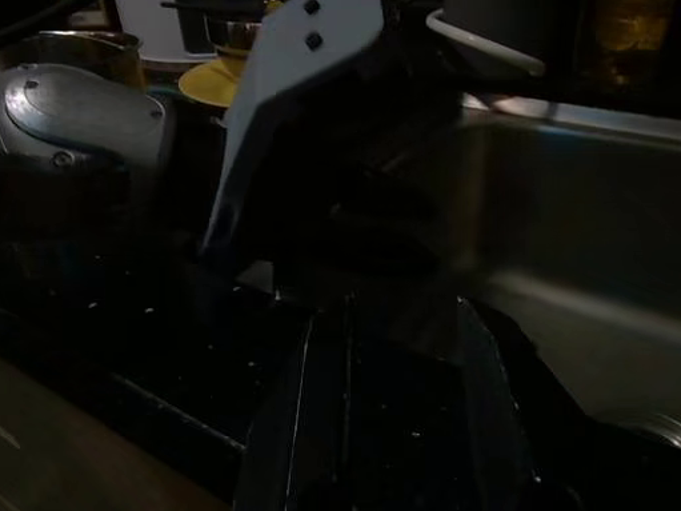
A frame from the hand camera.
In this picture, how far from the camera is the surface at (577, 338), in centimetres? 52.4 centimetres
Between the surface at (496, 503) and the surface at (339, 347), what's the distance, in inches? 1.3 inches
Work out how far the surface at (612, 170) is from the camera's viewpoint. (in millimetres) 483 millimetres
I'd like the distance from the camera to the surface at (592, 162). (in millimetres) 489 millimetres
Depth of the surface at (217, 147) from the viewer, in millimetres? 205 millimetres
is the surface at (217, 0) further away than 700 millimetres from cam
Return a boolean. False
